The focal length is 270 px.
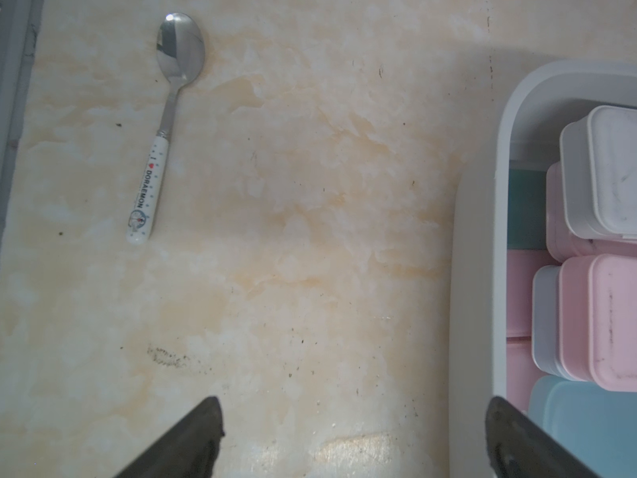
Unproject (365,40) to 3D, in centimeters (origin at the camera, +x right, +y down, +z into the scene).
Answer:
(4.8, -18.1, 26.7)

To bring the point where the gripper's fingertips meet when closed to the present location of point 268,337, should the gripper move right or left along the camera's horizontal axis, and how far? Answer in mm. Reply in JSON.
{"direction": "left", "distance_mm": 49}

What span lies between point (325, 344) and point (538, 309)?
18.1 cm

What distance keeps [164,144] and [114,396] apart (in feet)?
0.60

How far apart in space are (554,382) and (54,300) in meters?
0.39

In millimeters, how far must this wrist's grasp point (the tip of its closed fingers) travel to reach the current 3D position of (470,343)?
135

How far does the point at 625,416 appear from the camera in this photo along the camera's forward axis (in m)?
0.19

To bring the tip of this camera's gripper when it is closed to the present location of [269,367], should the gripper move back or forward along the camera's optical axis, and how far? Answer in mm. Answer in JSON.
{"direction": "forward", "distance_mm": 125}

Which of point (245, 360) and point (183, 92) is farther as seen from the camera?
point (183, 92)

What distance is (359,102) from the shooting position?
0.26m

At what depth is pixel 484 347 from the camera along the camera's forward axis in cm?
16.1

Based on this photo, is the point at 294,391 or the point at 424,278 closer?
the point at 294,391

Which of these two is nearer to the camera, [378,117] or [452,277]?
[452,277]

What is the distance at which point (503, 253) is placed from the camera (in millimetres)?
154

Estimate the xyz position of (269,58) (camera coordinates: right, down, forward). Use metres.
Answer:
(-0.043, -0.153, 0.257)

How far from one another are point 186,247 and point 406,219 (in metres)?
0.19

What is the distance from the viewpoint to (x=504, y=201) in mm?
159

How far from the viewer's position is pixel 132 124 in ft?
0.78

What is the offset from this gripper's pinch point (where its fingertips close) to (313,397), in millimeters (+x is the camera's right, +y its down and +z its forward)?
(-13, 68, 124)

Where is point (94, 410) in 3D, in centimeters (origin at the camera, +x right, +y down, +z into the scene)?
(-15.9, 11.5, 20.3)

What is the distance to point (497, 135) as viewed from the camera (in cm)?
16.6

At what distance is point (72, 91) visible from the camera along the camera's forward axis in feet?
0.79

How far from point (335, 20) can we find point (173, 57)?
0.492 feet

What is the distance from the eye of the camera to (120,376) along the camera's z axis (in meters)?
0.21

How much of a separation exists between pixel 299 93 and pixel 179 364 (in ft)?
0.77
